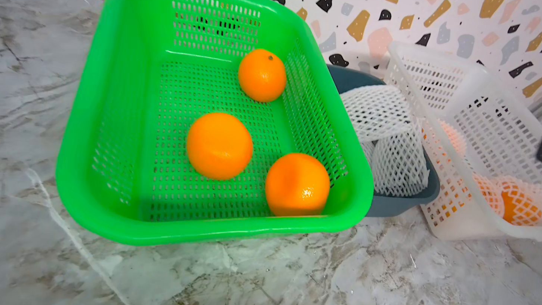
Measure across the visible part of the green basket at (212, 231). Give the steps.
Actual span ≈ 26.9 cm
Opposite edges: (78, 88), (370, 168)
Apparent span = √((370 − 78)² + (168 − 88)²) = 303 px
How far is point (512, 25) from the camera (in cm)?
50.1
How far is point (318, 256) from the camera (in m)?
0.30
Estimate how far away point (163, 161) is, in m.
0.30
